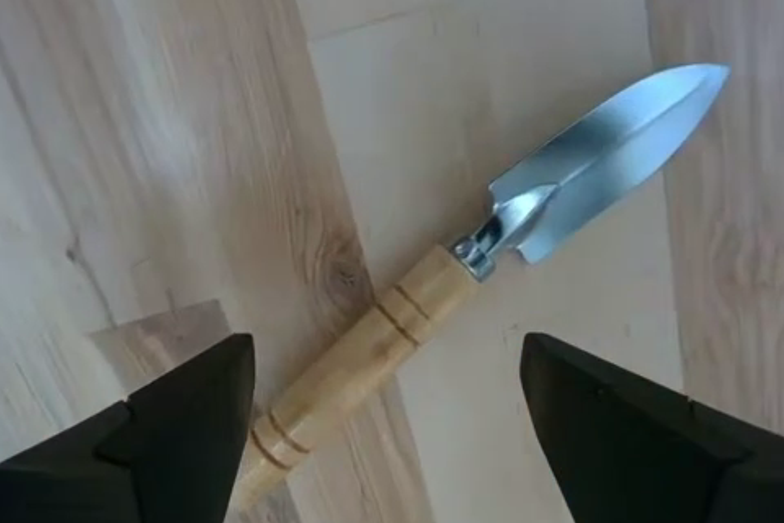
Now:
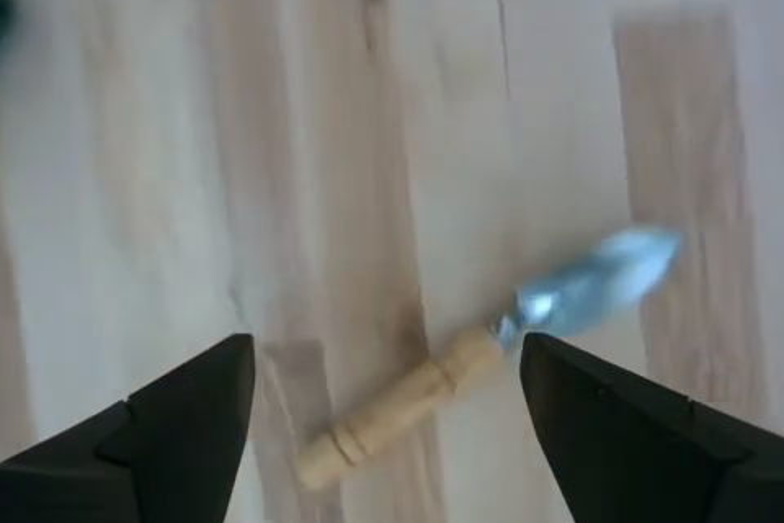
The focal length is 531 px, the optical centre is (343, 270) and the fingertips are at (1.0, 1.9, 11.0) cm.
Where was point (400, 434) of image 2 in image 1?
[351, 411]
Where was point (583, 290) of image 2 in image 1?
[584, 175]
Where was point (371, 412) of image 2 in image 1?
[304, 395]
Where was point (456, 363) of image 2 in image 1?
[414, 309]
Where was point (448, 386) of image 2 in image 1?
[408, 345]
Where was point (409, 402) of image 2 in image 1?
[354, 372]
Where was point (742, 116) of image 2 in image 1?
out of view
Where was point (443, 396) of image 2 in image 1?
[402, 356]
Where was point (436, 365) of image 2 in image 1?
[386, 316]
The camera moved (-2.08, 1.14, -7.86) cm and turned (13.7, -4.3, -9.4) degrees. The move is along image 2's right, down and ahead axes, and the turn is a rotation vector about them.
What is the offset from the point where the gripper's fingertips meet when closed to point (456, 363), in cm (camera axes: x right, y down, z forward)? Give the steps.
Match in image 1: (414, 309)
Lens distortion: small
With the camera's turn undone = (414, 309) rotated by (-13.7, 4.3, 9.4) degrees = (441, 458)
Shift in y = 458 - 363 = 95 px
Pixels from centre = 458 - 270 = 188 px
Depth = (focal length × move down - pixels from centre × move ahead) / shift = (531 × 1.14 - 188 × (-7.86)) / 95 = (605.34 - (-1477.68)) / 95 = 2083.02 / 95 = 21.9 cm
Right of the camera = (x - centre x) × depth / focal length = (456 - 343) × 21.9 / 531 = 4.7 cm
Down from the camera = (y - centre y) × depth / focal length = (363 - 270) × 21.9 / 531 = 3.8 cm
Offset = (right, down, depth) - fingertips = (4.7, 3.8, 21.9) - (1.0, 1.9, 11.0) = (3.7, 1.9, 10.9) cm
Between the fingers? no
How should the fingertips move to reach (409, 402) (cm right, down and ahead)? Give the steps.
Match in image 1: (354, 372)
Lens distortion: small
With the camera's turn undone = (354, 372) rotated by (-13.7, 4.3, 9.4) degrees = (367, 517)
Shift in y = 517 - 402 = 115 px
Pixels from centre = 517 - 270 = 247 px
Depth = (focal length × move down - pixels from centre × move ahead) / shift = (531 × 1.14 - 247 × (-7.86)) / 115 = (605.34 - (-1941.42)) / 115 = 2546.76 / 115 = 22.1 cm
Right of the camera = (x - centre x) × depth / focal length = (409 - 343) × 22.1 / 531 = 2.7 cm
Down from the camera = (y - centre y) × depth / focal length = (402 - 270) × 22.1 / 531 = 5.5 cm
Offset = (right, down, depth) - fingertips = (2.7, 5.5, 22.1) - (1.0, 1.9, 11.0) = (1.7, 3.6, 11.1) cm
Between the fingers? no
